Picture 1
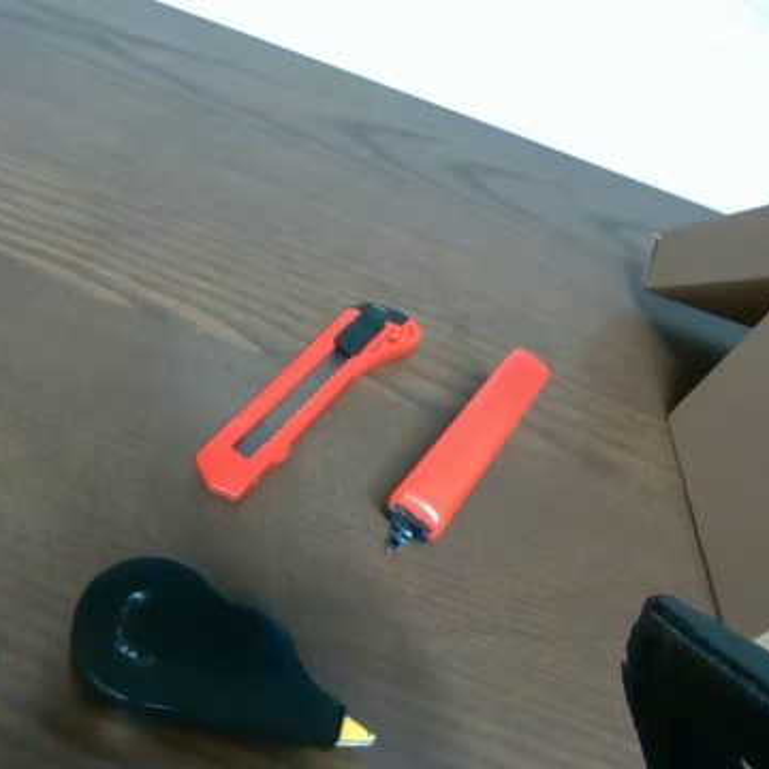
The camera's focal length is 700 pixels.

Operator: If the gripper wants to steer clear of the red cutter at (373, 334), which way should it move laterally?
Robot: Left
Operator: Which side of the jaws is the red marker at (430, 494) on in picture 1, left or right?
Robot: Right
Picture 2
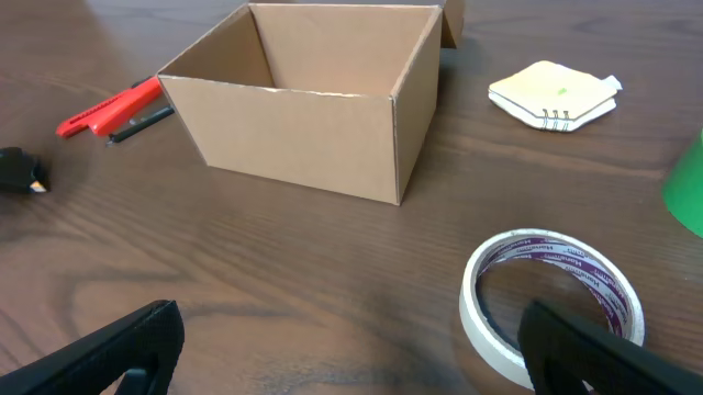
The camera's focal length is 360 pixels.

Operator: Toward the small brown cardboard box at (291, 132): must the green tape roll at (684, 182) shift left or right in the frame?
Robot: Left
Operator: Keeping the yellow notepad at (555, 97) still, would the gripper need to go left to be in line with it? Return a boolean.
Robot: False
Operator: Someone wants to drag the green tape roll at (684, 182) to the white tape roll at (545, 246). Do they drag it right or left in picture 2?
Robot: Left
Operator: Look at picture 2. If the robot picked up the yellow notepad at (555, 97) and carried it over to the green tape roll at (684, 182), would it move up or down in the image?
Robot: Down
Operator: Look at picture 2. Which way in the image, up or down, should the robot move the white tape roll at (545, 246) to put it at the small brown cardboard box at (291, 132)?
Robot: Up
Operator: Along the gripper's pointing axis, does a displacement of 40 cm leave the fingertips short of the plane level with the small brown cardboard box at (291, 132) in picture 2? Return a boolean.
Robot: False
